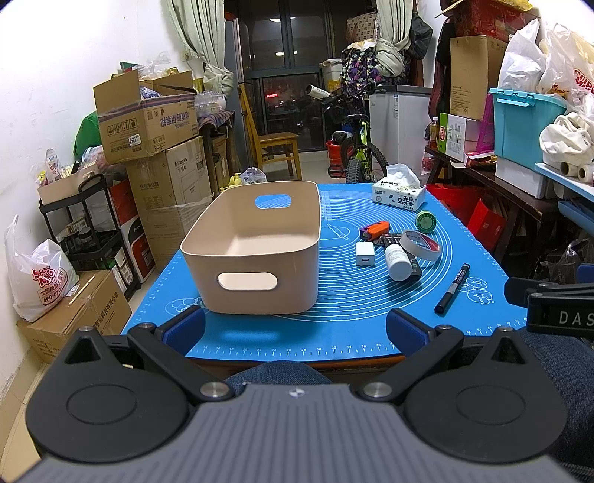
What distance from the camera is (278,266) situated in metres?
0.348

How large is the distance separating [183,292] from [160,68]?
188.1 centimetres

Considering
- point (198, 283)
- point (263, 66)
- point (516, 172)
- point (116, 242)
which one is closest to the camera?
point (198, 283)

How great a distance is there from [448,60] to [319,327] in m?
1.480

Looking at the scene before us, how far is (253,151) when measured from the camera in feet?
7.530

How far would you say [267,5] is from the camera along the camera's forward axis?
2.482 metres

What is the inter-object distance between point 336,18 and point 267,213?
337.4 cm

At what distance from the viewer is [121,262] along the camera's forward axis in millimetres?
1124

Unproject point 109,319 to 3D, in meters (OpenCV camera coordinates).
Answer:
(-0.772, 0.312, 0.899)

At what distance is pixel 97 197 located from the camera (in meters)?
1.015

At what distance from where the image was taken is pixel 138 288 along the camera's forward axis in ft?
4.043

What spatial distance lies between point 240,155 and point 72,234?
1.654 m

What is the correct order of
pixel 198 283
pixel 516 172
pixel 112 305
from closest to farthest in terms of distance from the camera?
1. pixel 198 283
2. pixel 516 172
3. pixel 112 305

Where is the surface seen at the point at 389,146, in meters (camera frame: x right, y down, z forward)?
(0.627, -0.670, 1.792)

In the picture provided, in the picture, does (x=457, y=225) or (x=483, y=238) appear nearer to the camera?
(x=457, y=225)

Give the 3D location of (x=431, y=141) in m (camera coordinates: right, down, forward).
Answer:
(0.762, -0.585, 1.405)

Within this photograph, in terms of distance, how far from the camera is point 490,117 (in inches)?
34.41

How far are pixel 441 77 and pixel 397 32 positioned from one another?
93.3 centimetres

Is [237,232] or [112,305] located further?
[112,305]

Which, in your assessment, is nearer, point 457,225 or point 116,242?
point 457,225

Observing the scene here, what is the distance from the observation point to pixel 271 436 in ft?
0.146

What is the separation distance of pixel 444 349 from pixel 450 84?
1.531 meters

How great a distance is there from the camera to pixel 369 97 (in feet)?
6.449
